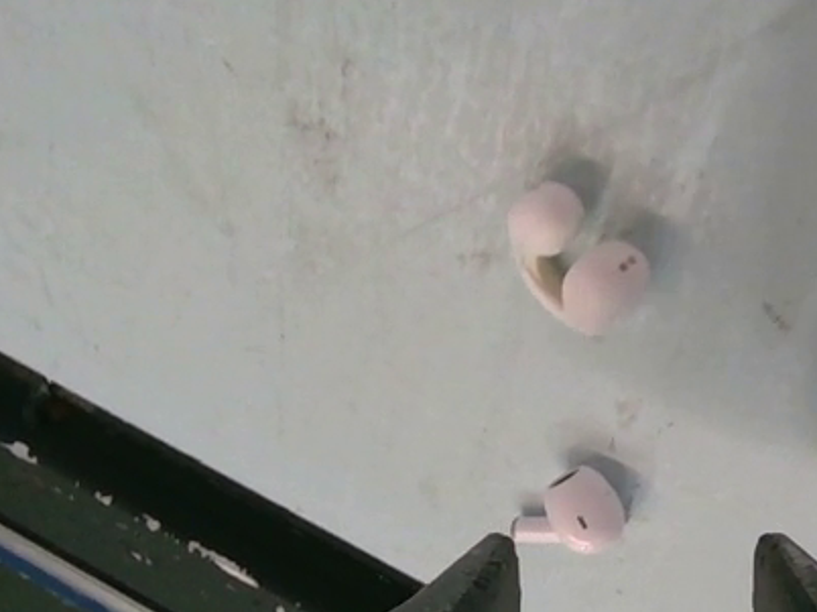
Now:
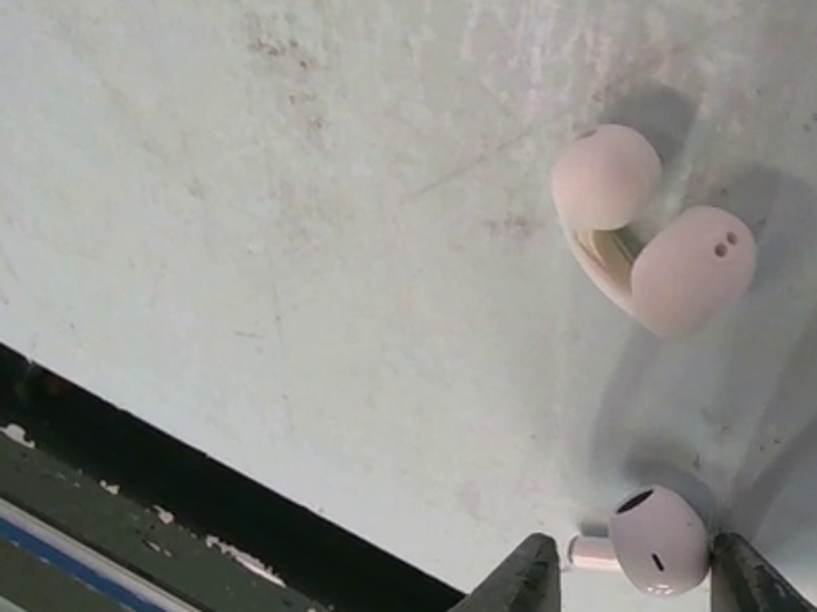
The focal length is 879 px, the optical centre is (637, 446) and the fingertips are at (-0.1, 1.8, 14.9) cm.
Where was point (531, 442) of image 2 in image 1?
[482, 434]
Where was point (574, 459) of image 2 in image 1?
[517, 448]
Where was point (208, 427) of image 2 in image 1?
[206, 436]
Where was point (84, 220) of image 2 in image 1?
[126, 255]
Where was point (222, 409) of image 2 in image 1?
[221, 418]
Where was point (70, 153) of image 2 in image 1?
[124, 201]
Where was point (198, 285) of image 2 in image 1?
[217, 308]
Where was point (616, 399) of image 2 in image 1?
[550, 394]
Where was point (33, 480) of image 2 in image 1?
[27, 496]
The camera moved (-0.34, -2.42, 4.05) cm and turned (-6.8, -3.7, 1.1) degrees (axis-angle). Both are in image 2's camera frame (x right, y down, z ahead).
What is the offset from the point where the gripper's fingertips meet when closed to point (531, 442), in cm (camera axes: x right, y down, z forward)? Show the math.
Match in image 1: (482, 434)
Lens distortion: small
Corrected for the turn = (482, 434) rotated by (6.8, 3.7, -1.1) degrees = (538, 332)
Disparity in y = 332 - 442 = -110 px
Pixels from centre = 332 - 446 = -114 px
Depth = (focal length · move down - pixels from centre · move ahead) / disparity = (879 · (-2.42) - (-114) · 4.05) / (-110) = (-2127.18 - (-461.7)) / (-110) = -1665.48 / (-110) = 15.1 cm
Right of the camera = (x - centre x) · depth / focal length = (531 - 637) · 15.1 / 879 = -1.8 cm
Down from the camera = (y - centre y) · depth / focal length = (442 - 446) · 15.1 / 879 = -0.1 cm
Offset = (right, down, depth) - fingertips = (-1.8, -0.1, 15.1) - (-0.1, 1.8, 14.9) = (-1.7, -1.9, 0.2) cm
Is that point where the fingertips would close? no
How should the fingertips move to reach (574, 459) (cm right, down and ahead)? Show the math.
Match in image 1: (517, 448)
Lens distortion: small
Corrected for the turn = (517, 448) rotated by (6.8, 3.7, -1.1) degrees = (573, 345)
Disparity in y = 345 - 459 = -114 px
Pixels from centre = 345 - 446 = -101 px
Depth = (focal length · move down - pixels from centre · move ahead) / disparity = (879 · (-2.42) - (-101) · 4.05) / (-114) = (-2127.18 - (-409.05)) / (-114) = -1718.13 / (-114) = 15.1 cm
Right of the camera = (x - centre x) · depth / focal length = (574 - 637) · 15.1 / 879 = -1.1 cm
Down from the camera = (y - centre y) · depth / focal length = (459 - 446) · 15.1 / 879 = 0.2 cm
Offset = (right, down, depth) - fingertips = (-1.1, 0.2, 15.1) - (-0.1, 1.8, 14.9) = (-1.0, -1.6, 0.2) cm
Is that point where the fingertips would close? maybe
